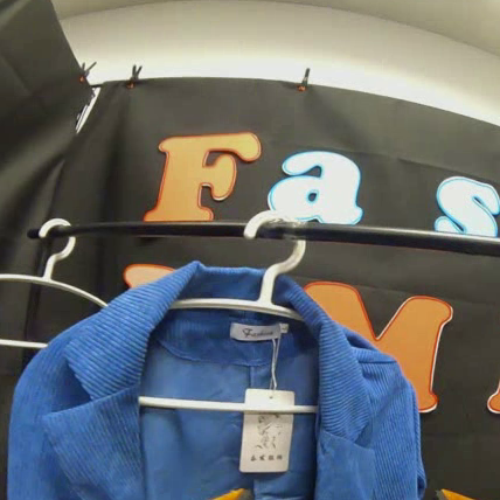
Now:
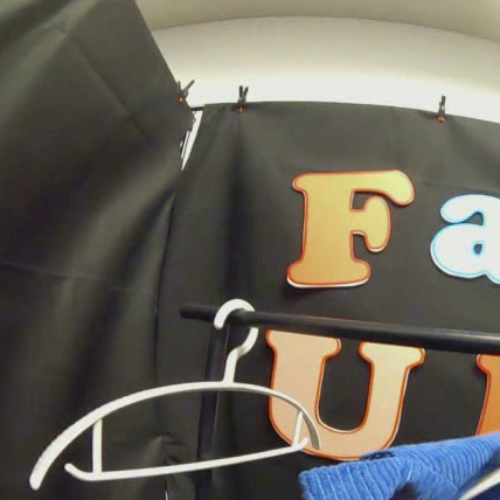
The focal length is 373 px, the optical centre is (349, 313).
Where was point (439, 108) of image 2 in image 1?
[303, 79]
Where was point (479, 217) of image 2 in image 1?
[318, 170]
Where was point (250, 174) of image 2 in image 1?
[129, 140]
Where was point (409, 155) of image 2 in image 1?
[265, 120]
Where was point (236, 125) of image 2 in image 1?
[125, 99]
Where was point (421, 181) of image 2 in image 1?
[269, 141]
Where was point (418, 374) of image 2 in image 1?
hidden
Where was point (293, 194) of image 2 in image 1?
[158, 155]
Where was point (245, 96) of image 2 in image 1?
[138, 74]
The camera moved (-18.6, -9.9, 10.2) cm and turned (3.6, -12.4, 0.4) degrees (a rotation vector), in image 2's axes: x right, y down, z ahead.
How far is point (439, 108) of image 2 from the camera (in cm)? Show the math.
In image 1: (303, 79)
Lens distortion: too large to triangulate
Depth by eye ≈ 86.5 cm
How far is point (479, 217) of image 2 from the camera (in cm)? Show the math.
In image 1: (318, 170)
Lens distortion: too large to triangulate
Depth by eye ≈ 78.8 cm
